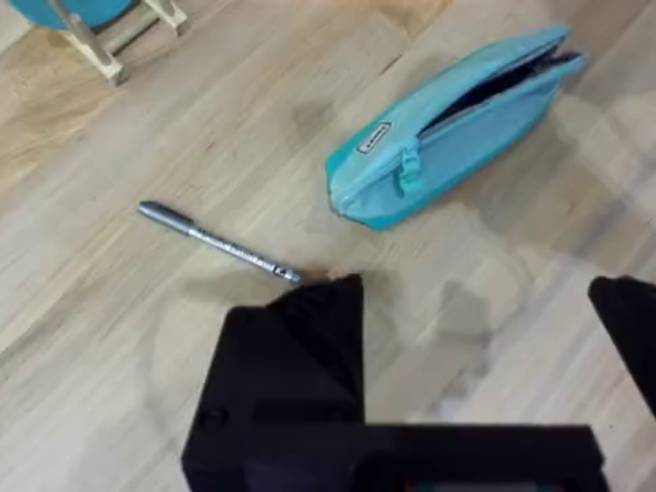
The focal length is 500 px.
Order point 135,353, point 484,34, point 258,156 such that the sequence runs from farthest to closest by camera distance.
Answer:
point 484,34
point 258,156
point 135,353

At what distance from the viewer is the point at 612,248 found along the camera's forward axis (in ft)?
1.43

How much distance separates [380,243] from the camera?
42.5 centimetres

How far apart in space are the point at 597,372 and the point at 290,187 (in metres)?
0.31

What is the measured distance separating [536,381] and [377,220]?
0.20m

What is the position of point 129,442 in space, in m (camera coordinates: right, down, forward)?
(-0.151, 0.150, 0.390)

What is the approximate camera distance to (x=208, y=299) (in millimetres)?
409

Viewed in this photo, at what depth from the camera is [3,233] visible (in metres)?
0.41

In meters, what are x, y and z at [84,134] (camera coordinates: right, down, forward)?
(-0.198, -0.091, 0.424)

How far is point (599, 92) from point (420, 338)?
292mm

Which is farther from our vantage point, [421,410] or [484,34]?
[484,34]

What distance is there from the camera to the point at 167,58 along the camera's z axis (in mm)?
438

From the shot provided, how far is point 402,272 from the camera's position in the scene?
1.385ft

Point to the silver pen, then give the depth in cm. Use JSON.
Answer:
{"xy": [217, 245], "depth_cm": 40.9}

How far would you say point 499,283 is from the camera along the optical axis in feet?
1.40

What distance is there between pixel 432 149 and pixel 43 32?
33.9cm

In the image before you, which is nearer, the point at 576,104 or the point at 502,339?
the point at 502,339

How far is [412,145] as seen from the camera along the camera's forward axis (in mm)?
335
